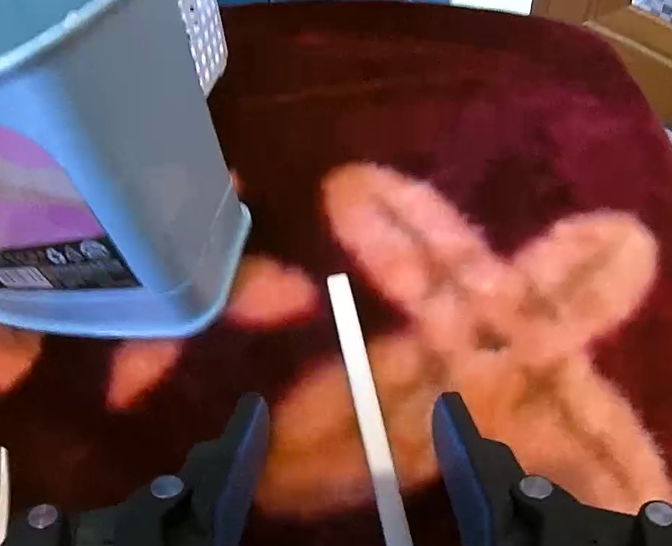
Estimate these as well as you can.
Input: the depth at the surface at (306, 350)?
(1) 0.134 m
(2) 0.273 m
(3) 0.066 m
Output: 1
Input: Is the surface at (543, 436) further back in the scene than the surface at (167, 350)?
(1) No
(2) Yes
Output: 1
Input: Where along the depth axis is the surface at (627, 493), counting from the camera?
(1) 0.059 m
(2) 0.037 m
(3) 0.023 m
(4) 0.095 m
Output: 4
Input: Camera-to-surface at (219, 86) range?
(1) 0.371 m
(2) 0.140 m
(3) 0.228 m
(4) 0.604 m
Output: 3
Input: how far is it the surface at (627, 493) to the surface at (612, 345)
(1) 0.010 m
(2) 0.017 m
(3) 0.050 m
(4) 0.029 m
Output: 3
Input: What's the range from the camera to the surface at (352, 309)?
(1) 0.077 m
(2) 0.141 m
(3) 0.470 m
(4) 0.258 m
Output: 2
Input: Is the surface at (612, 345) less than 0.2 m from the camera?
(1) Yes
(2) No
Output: 1
